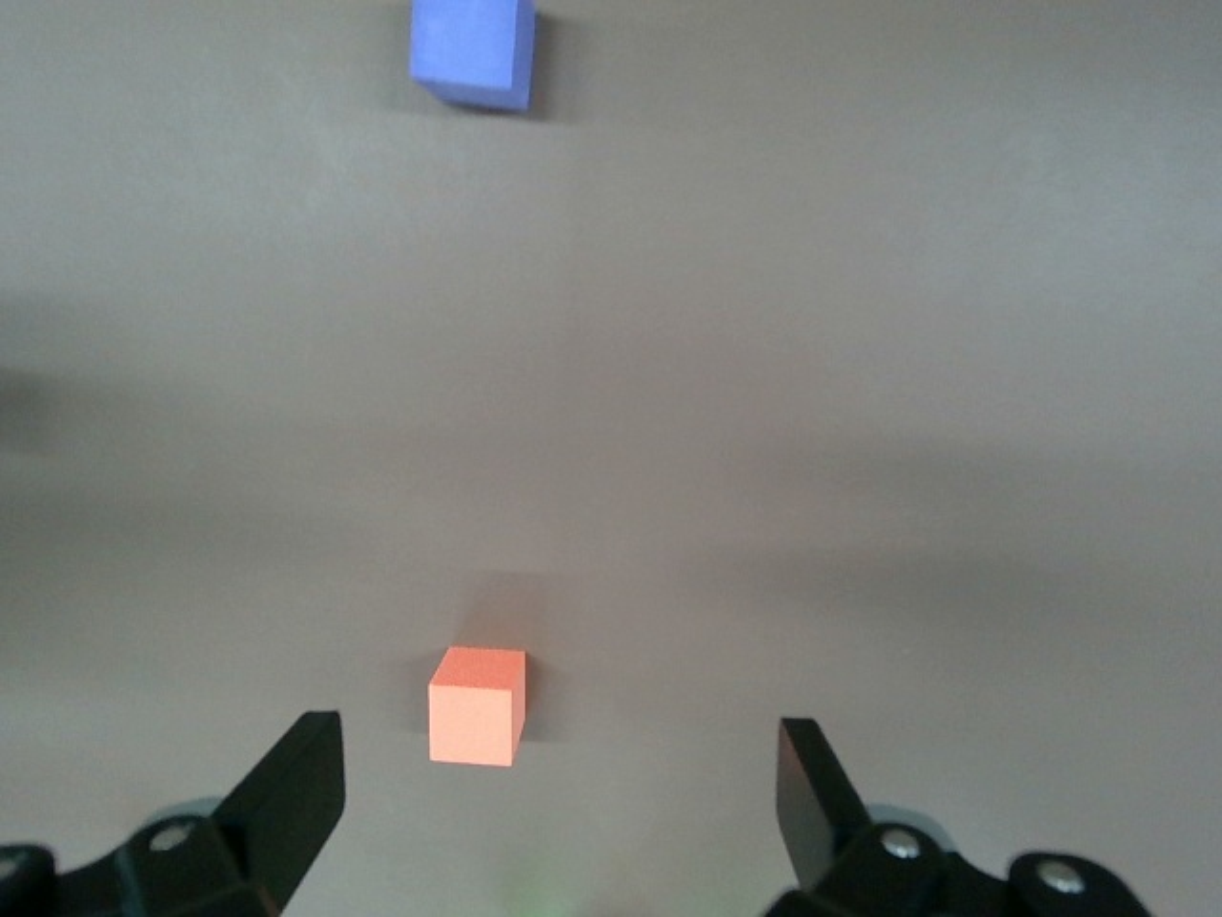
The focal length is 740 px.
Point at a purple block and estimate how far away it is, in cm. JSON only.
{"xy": [472, 50], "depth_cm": 41.6}
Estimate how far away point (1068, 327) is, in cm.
49.8
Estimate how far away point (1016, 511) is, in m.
0.531
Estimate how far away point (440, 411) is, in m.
0.529
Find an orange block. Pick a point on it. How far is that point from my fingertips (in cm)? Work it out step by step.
Where the fingertips would meet: at (567, 730), depth ≈ 16.4 cm
Orange block: at (478, 703), depth ≈ 52.7 cm
Ahead = object depth - fingertip depth = 52.7 - 16.4 = 36.3 cm
Right of the fingertips ≈ -8.8 cm
Down from the fingertips ≈ 11.4 cm
Straight-line distance = √(ahead² + right² + down²) = √(36.3² + (-8.8)² + 11.4²) = 39.1 cm
